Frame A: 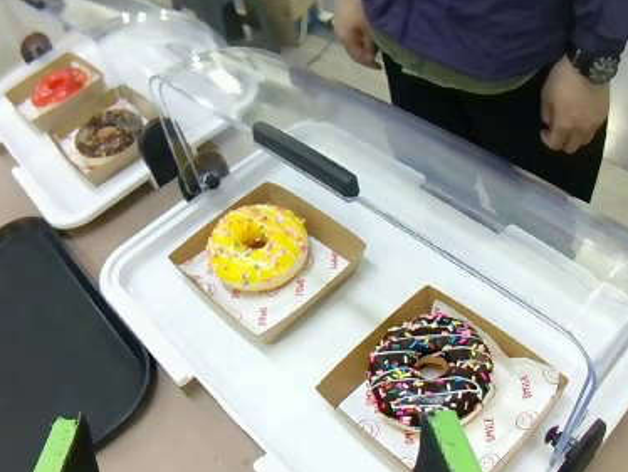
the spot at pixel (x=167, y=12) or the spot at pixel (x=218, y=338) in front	spot at pixel (x=218, y=338)
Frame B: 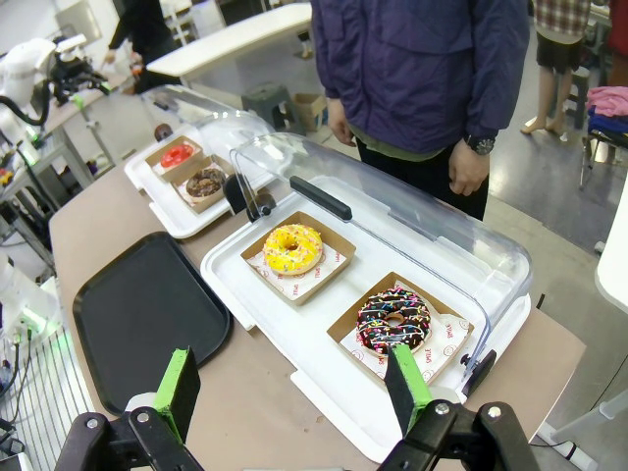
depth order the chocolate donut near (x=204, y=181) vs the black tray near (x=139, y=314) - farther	chocolate donut
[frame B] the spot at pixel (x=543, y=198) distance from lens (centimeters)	164.8
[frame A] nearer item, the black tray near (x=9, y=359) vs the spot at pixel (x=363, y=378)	spot at pixel (x=363, y=378)
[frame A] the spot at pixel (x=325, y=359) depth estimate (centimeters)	49.3
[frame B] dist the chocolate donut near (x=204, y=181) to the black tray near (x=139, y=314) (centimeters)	32.3
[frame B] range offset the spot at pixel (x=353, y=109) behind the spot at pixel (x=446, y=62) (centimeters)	20.0
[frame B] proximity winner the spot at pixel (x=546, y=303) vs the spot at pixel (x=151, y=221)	spot at pixel (x=151, y=221)
